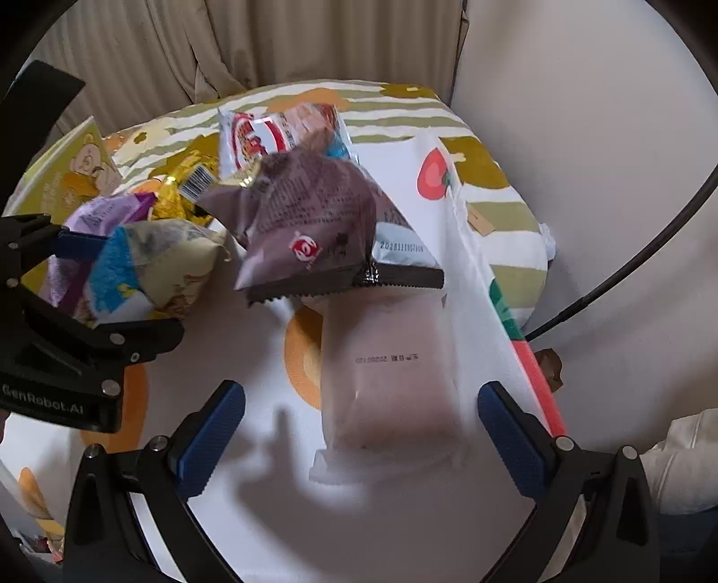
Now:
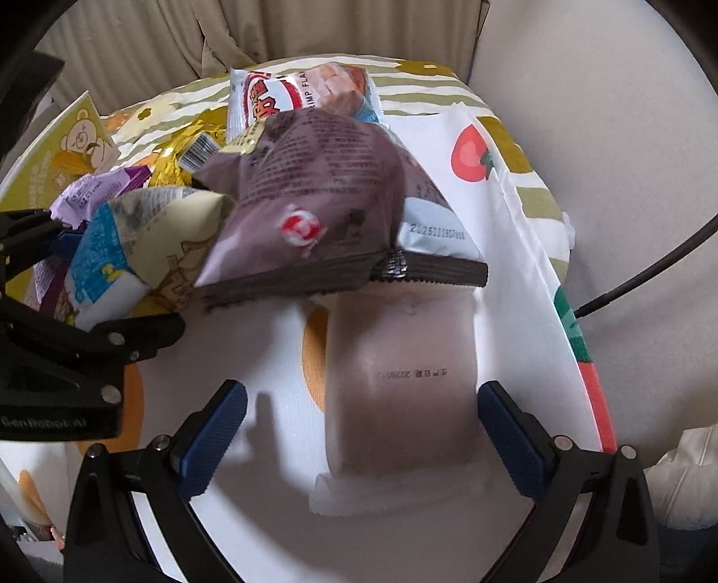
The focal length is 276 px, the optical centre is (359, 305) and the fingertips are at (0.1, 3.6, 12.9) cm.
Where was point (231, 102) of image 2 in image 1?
[221, 138]
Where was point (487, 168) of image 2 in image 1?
[445, 187]
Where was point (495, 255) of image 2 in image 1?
[449, 261]
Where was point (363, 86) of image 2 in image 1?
[333, 122]
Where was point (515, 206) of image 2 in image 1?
[462, 218]
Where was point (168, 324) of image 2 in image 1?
[167, 327]
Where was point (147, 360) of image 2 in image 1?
[147, 363]
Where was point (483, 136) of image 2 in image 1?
[445, 157]
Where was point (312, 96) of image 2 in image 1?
[292, 134]
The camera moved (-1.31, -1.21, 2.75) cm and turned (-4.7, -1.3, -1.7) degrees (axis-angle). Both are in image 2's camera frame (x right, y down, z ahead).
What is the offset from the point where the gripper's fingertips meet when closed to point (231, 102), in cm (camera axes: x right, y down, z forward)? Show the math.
Same point in image 1: (221, 138)
Lens distortion: too large to triangulate
Depth by eye: about 13.3 cm
Right of the camera: about -8.6 cm
Down from the camera: about -13.7 cm
From the fingertips = (right, down, depth) - fingertips = (-8.6, -13.7, 13.3) - (0.1, 3.6, 12.9) = (-8.7, -17.3, 0.4) cm
Between the fingers? no
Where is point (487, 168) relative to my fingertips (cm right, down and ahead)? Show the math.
Same point in image 1: (445, 187)
Lens distortion: too large to triangulate
Depth by eye: about 16.4 cm
Right of the camera: about 9.1 cm
Down from the camera: about -9.7 cm
From the fingertips = (right, down, depth) - fingertips = (9.1, -9.7, 16.4) - (0.1, 3.6, 12.9) = (9.0, -13.3, 3.5) cm
Between the fingers? no
